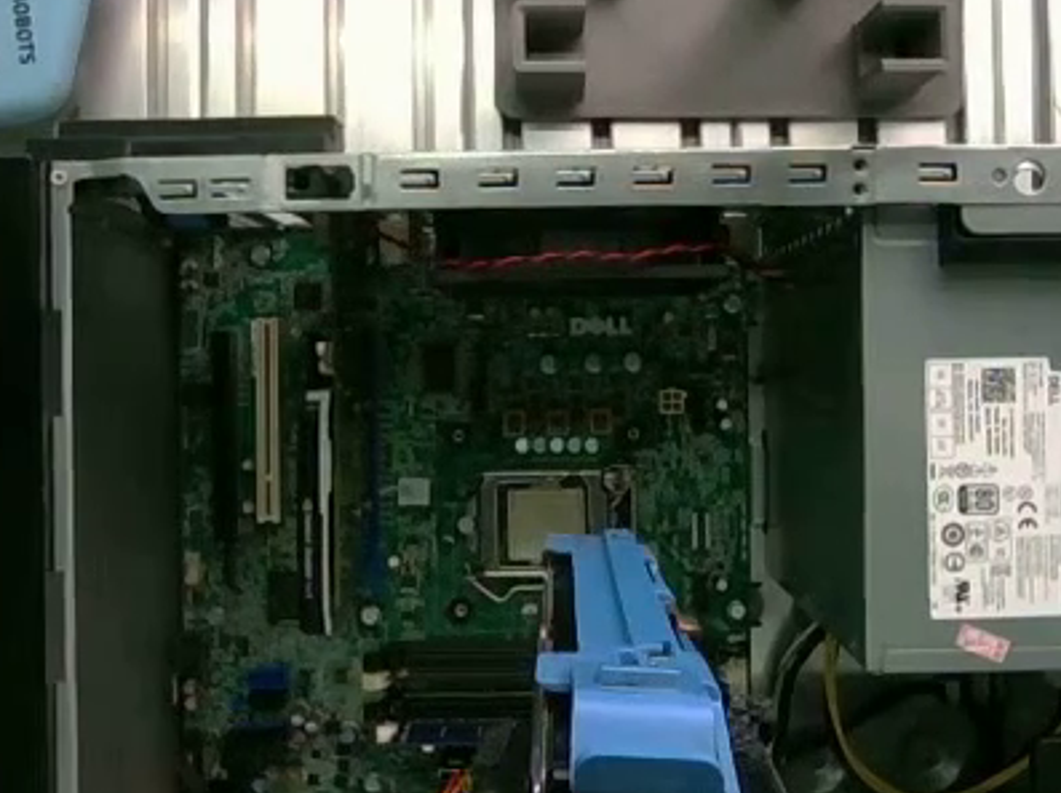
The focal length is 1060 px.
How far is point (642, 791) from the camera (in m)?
0.122
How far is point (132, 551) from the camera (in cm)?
39.2
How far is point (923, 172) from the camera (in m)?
0.302
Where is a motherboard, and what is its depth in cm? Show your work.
Pixel: (407, 409)
Endpoints: (183, 517), (749, 517)
Apparent size = 749 − 183 = 566 px
True size ≈ 24.2 cm
Distance from the camera = focal length × true size ÷ apparent size = 1060 × 24.2 ÷ 566 = 45.3 cm
